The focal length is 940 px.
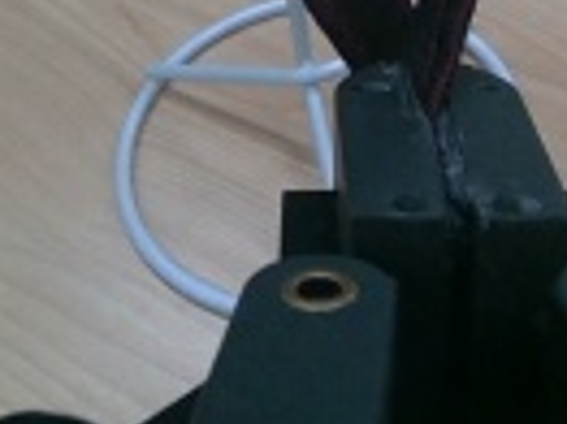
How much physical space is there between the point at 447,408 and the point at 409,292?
1.3 centimetres

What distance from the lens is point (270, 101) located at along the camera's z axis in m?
0.326

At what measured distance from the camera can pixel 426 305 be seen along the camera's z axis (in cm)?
8.4

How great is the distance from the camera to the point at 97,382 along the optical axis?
27.8 cm

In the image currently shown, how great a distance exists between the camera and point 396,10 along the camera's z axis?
0.397 ft

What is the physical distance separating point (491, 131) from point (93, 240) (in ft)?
0.737

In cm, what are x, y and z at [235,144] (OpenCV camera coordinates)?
(-1.5, -2.3, 31.8)

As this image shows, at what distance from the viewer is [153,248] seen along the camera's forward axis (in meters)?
0.296

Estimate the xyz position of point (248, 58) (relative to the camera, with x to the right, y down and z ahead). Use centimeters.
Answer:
(-1.2, -5.6, 33.9)

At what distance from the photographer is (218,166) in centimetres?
31.5

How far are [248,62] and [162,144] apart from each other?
4.4 centimetres

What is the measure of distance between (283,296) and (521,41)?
27.3 cm

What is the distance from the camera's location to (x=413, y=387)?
8.6 centimetres

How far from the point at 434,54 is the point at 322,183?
0.631ft

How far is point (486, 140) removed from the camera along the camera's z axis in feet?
0.308

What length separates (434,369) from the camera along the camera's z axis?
87 millimetres

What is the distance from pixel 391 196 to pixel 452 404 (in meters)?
0.020

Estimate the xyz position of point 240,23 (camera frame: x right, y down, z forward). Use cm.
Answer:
(-1.6, -7.0, 34.7)
